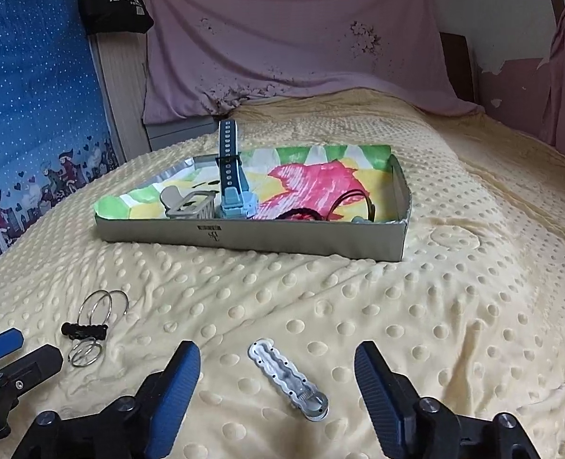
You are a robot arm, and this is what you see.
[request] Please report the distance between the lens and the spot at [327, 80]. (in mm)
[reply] 1244 mm.
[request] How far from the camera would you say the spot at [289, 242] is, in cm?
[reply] 23.1 cm.
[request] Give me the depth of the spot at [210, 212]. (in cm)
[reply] 29.9 cm.
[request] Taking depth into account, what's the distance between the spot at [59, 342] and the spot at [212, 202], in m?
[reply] 0.205 m.
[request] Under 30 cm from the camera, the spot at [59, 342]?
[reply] Yep.
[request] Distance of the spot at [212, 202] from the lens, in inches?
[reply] 11.8 in.
